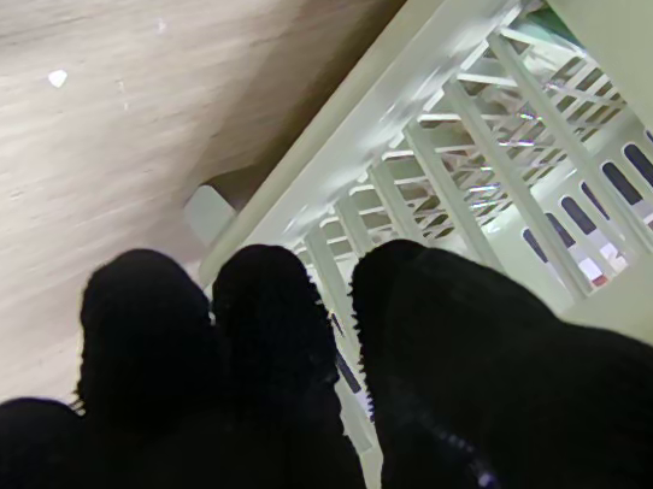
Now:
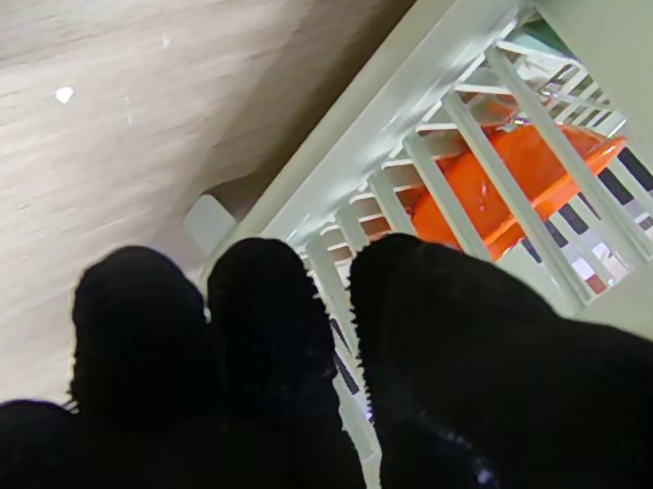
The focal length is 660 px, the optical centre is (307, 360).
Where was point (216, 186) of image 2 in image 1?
[215, 177]
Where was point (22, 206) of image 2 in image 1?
[16, 192]
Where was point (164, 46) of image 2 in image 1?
[161, 30]
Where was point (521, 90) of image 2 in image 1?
[526, 82]
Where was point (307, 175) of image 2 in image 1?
[306, 164]
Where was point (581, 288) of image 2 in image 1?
[585, 284]
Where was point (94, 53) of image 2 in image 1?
[88, 35]
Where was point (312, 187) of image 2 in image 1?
[311, 176]
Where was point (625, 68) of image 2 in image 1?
[631, 54]
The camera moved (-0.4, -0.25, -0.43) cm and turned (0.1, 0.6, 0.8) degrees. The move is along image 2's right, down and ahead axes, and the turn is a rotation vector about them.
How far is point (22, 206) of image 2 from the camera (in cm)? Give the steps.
Match in image 1: (16, 192)
Lens distortion: small
Corrected for the turn = (16, 192) rotated by (-0.1, -0.6, -0.8) degrees = (6, 197)
Disparity in x = 6 − 22 = -16 px
Pixels from centre = 6 − 307 = -301 px
Depth = (focal length × move right − pixels from centre × move ahead) / disparity = (660 × (-0.4) − (-301) × (-0.43)) / (-16) = (-264 − 129.43) / (-16) = -393.43 / (-16) = 24.6 cm
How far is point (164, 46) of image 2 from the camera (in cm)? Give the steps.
Match in image 1: (161, 30)
Lens distortion: small
Corrected for the turn = (161, 30) rotated by (-0.1, -0.6, -0.8) degrees = (149, 33)
Disparity in x = 149 − 164 = -15 px
Pixels from centre = 149 − 307 = -158 px
Depth = (focal length × move right − pixels from centre × move ahead) / disparity = (660 × (-0.4) − (-158) × (-0.43)) / (-15) = (-264 − 67.94) / (-15) = -331.94 / (-15) = 22.1 cm
